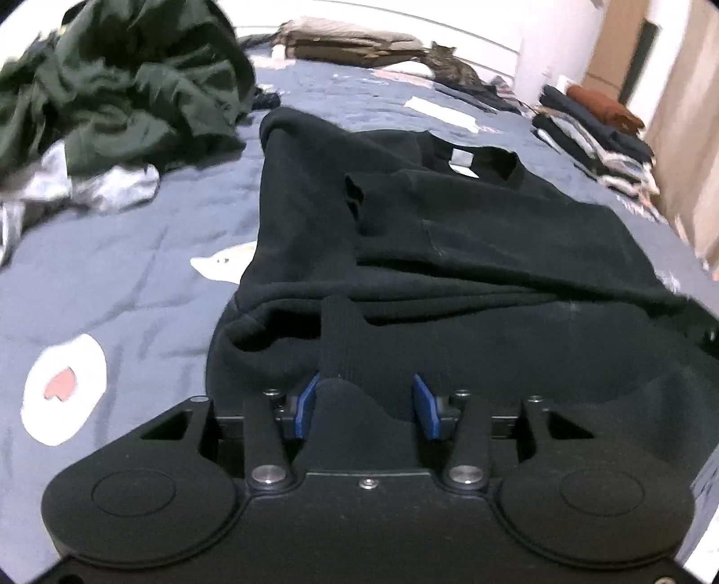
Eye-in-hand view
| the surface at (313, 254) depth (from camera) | 0.227 metres. |
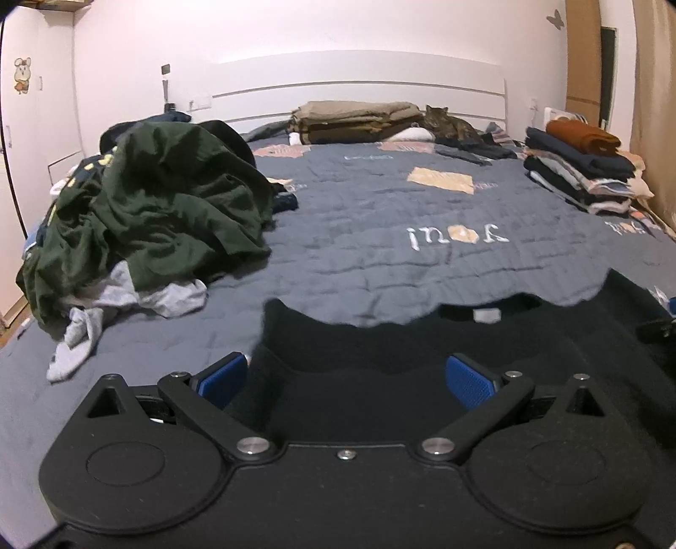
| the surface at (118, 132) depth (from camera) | 0.450 metres. |
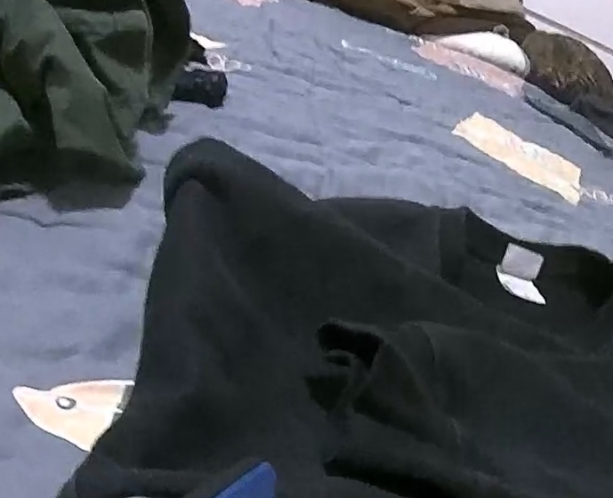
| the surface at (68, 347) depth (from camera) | 0.302 metres. |
